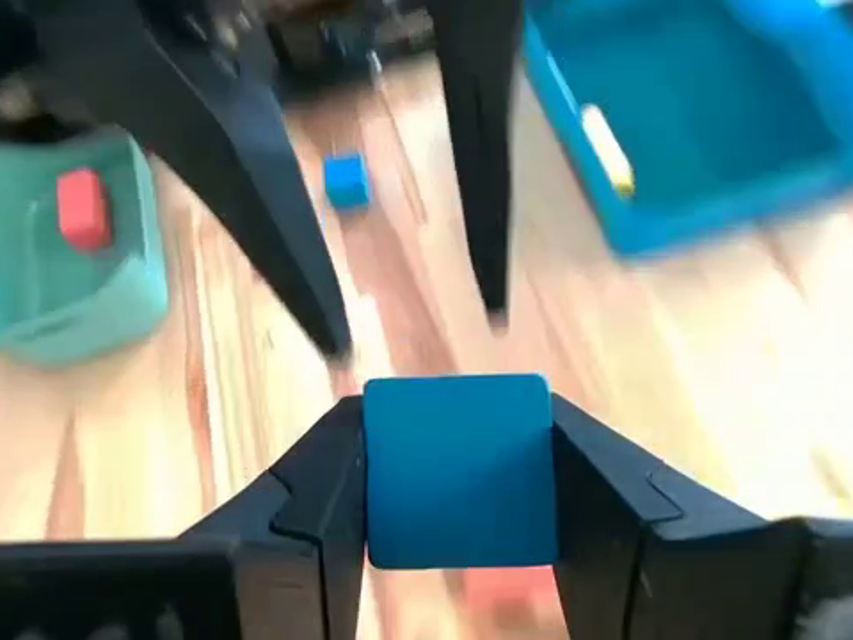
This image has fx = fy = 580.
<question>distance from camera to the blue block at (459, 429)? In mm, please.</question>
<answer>93</answer>
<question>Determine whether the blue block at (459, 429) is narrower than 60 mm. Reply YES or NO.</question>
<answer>YES.</answer>
